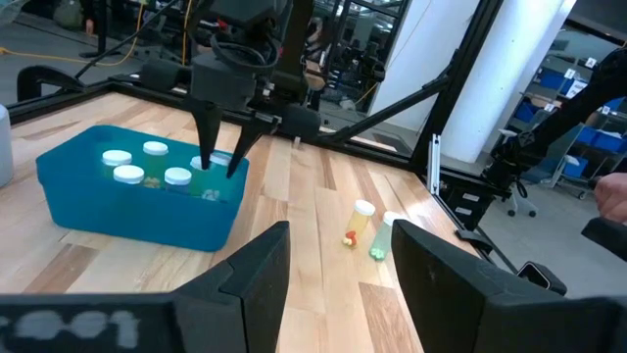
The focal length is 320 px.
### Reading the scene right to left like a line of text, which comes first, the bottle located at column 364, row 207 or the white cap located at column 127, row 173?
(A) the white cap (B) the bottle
(B) the bottle

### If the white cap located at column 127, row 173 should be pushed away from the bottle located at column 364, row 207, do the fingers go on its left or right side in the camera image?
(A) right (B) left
(A) right

